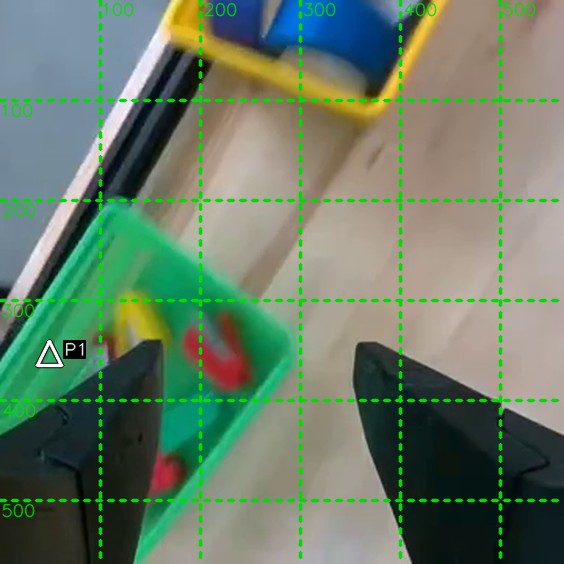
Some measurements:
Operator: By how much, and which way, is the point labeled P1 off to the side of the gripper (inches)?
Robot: 3.8 inches to the left
